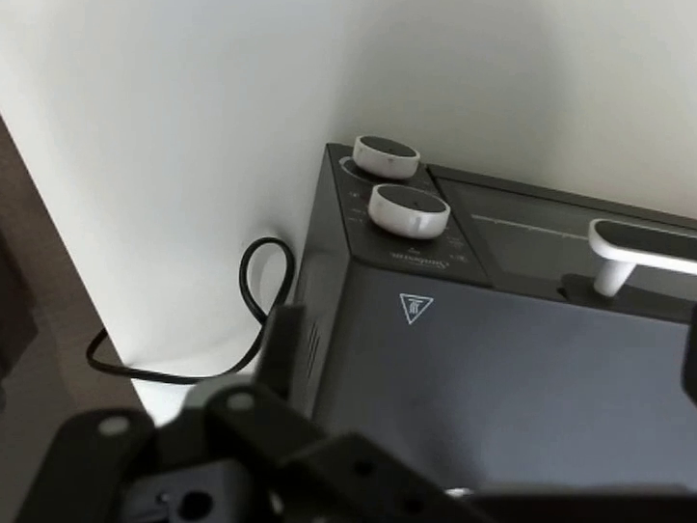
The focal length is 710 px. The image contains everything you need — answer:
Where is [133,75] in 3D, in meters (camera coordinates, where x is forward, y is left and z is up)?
(0.481, 0.145, 0.126)

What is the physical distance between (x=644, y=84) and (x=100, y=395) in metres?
1.223

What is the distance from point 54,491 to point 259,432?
29 mm

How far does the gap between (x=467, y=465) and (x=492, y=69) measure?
0.925 feet

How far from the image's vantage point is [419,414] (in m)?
0.361

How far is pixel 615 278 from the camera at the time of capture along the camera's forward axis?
0.353m

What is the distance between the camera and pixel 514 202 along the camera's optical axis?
484 mm

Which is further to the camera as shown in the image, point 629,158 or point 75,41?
point 629,158

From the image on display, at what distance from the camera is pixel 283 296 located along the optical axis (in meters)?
0.542

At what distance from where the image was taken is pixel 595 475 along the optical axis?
0.390m

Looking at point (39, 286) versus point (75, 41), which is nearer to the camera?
point (75, 41)

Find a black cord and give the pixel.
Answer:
(160, 377)

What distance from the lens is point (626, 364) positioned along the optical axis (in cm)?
36.4

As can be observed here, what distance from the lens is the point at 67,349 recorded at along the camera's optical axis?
1377mm

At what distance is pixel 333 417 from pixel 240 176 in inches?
8.66

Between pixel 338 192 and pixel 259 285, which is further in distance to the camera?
pixel 259 285

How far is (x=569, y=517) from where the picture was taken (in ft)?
0.299

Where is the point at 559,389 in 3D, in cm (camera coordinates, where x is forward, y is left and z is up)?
(36.5, -10.9, -6.6)
